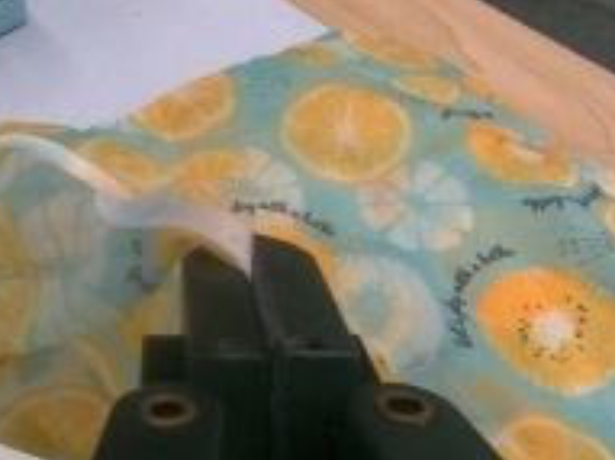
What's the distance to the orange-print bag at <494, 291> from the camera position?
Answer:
10.2 inches
